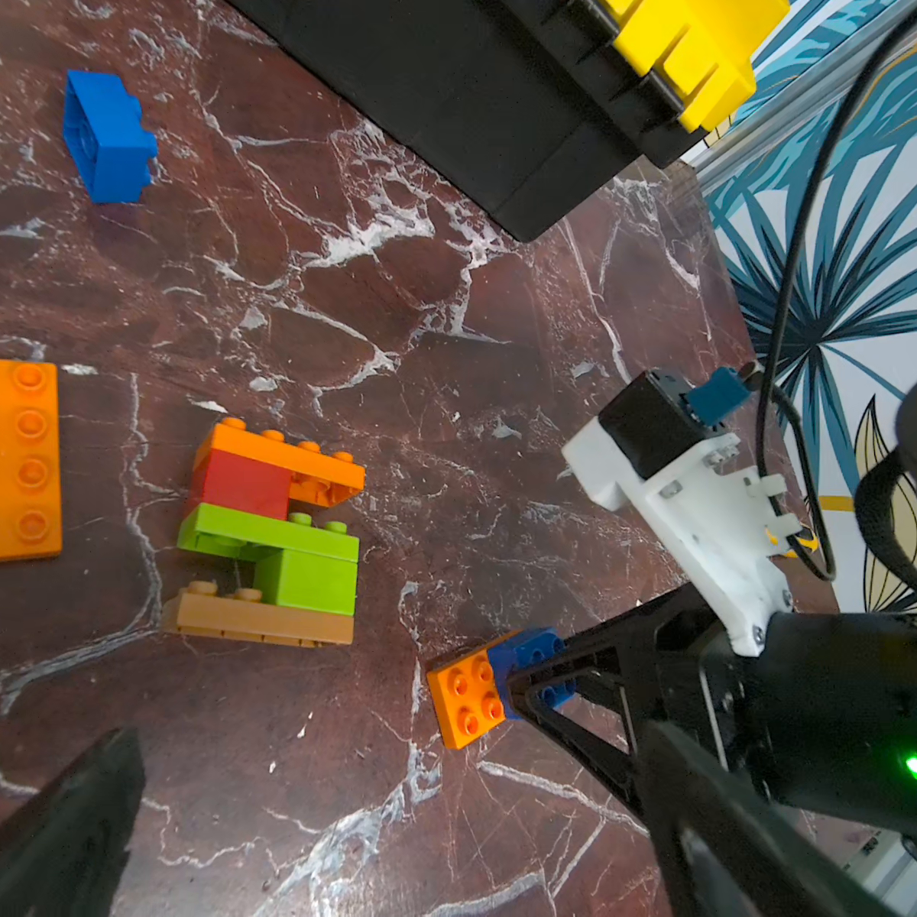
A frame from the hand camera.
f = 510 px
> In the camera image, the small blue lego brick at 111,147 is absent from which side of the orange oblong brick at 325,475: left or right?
right
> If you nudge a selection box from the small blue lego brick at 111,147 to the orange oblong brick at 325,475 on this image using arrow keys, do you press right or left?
right
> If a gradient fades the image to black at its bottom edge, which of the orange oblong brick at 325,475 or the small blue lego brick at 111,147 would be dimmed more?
the orange oblong brick
